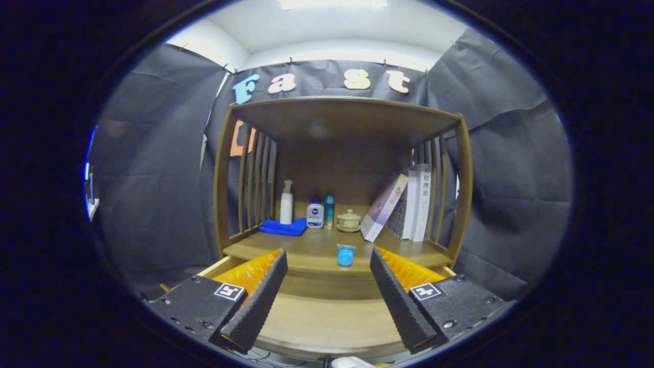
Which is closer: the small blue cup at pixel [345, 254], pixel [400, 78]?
The nearer one is the small blue cup at pixel [345, 254].
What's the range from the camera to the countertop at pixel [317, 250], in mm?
About 368 millimetres.
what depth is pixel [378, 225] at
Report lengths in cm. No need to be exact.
The depth is 43 centimetres.
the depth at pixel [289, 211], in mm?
Estimated at 571 millimetres.
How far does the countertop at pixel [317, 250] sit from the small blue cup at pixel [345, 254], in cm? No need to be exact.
Estimated: 10 centimetres.
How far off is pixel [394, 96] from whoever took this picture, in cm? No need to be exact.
That's 101 centimetres.
